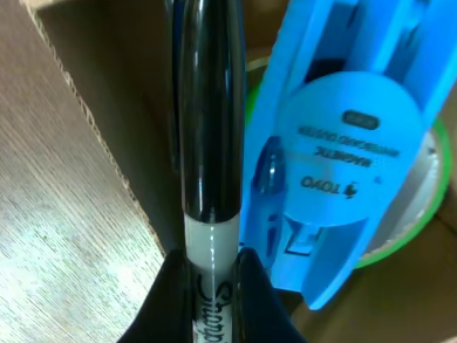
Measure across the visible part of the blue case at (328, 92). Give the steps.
True size ≈ 5.6 cm
Edges: (267, 68), (424, 131)
Apparent size = √((424 - 267)² + (131 - 68)²) = 169 px
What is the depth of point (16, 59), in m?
0.198
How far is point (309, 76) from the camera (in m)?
0.121
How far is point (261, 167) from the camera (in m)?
0.125
